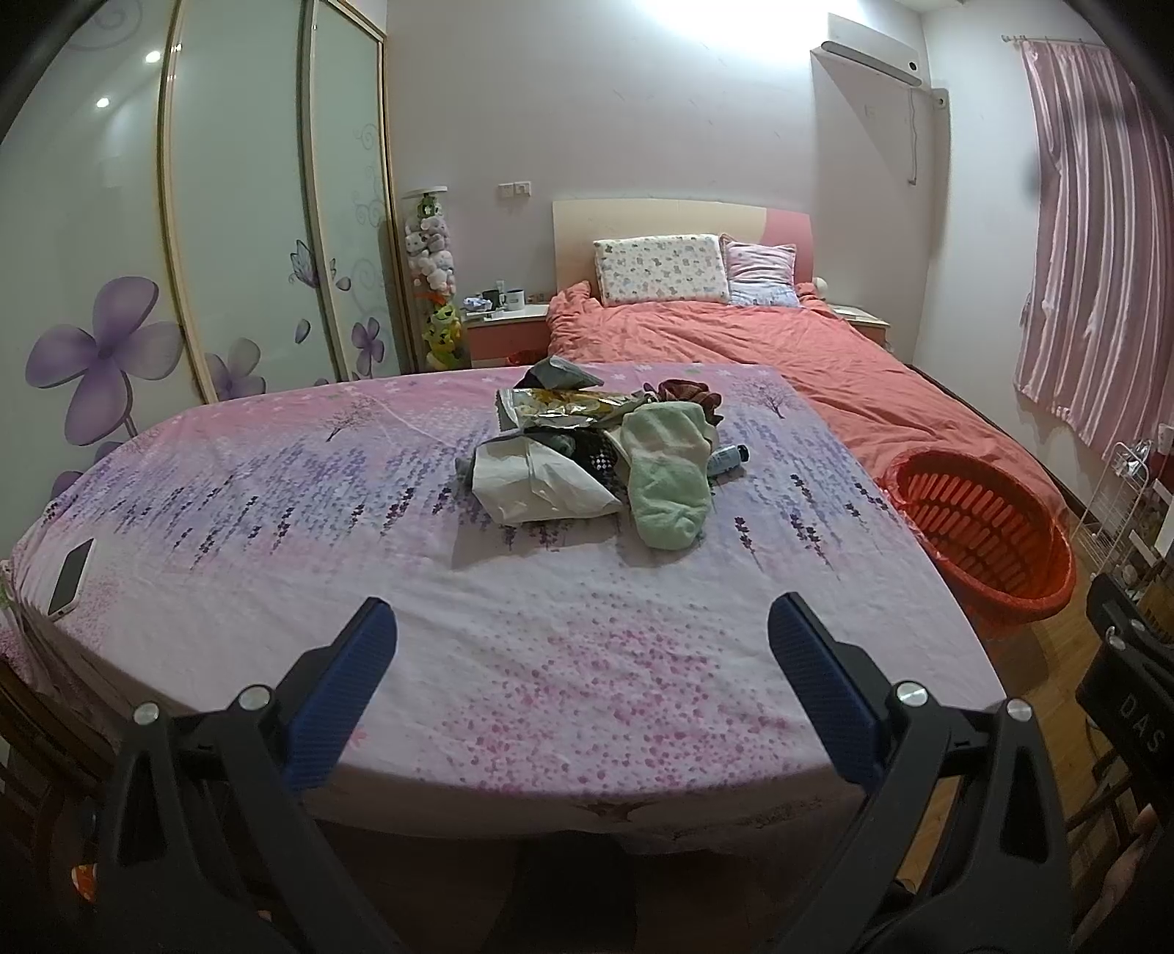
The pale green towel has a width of 5.9 cm.
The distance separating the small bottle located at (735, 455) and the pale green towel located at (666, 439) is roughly 8.7 cm.
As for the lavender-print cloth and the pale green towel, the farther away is the pale green towel.
